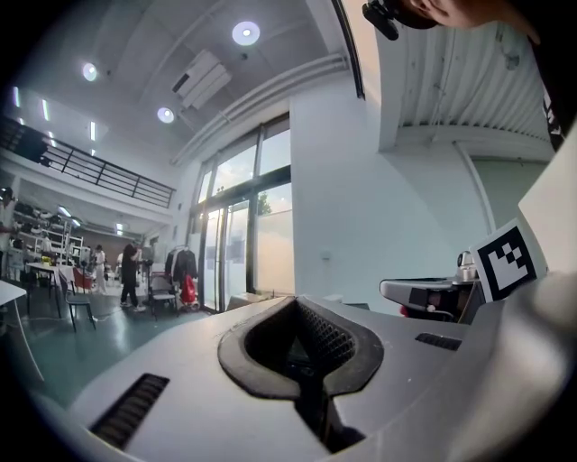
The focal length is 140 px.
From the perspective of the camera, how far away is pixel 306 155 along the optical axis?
1814 mm

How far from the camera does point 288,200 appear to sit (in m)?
2.174

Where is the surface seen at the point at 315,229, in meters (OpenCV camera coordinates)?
(0.267, 0.023, 1.545)

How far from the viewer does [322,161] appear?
5.515 feet

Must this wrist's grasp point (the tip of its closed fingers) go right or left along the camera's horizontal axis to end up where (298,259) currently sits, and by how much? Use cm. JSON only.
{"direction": "right", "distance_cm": 7.4}

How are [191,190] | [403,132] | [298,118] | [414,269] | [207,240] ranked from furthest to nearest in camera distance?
1. [191,190]
2. [207,240]
3. [298,118]
4. [403,132]
5. [414,269]

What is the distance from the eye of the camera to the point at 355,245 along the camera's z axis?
132.9cm

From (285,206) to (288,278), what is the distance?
1.117 meters

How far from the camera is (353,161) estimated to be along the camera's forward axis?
149.8 centimetres

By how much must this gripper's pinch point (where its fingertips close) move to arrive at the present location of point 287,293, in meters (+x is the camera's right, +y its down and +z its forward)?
(-0.073, 0.893, 1.735)

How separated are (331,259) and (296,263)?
0.401 meters

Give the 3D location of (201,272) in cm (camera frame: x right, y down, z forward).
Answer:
(-209.0, 103.1, 275.8)

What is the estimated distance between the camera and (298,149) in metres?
1.895

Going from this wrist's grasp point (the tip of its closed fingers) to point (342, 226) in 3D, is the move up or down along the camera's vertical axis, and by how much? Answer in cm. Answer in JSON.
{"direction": "up", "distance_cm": 7.1}

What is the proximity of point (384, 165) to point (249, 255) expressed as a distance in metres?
2.328

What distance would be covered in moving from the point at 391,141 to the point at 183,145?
20.968 ft

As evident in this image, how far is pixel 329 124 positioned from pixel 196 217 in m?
3.869

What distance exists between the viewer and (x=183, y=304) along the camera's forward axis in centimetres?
223.5

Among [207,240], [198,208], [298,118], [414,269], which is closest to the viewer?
[414,269]

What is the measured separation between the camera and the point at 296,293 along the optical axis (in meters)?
1.458

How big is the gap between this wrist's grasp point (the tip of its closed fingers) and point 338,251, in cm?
138.4

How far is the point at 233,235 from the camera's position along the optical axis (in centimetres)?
252.0

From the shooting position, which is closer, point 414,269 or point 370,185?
point 414,269

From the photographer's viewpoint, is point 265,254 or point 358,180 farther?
point 265,254

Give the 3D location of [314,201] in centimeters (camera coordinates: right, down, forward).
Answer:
(27.0, -31.3, 161.8)

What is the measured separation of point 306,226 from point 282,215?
0.682 metres

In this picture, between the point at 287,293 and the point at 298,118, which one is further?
the point at 298,118
